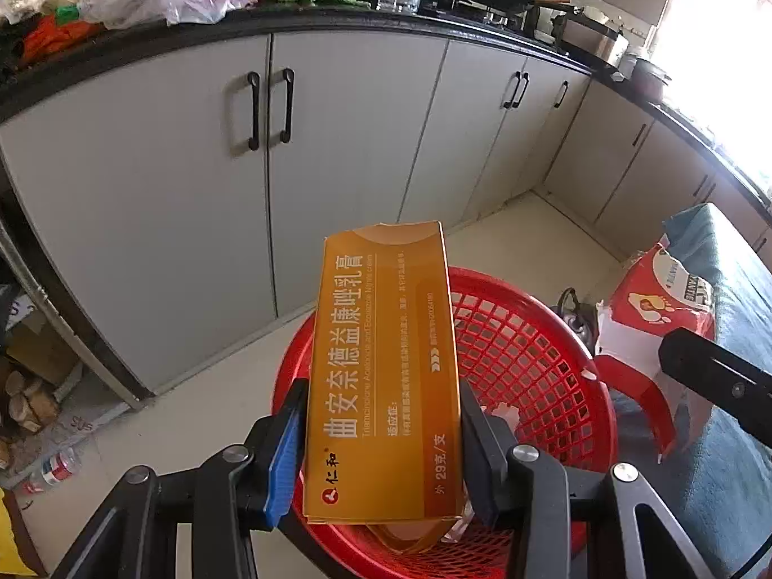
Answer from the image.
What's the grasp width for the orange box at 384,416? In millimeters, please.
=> 46
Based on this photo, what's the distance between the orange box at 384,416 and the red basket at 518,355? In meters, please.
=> 0.184
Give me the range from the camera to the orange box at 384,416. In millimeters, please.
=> 98
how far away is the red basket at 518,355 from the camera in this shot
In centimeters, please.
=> 24.8
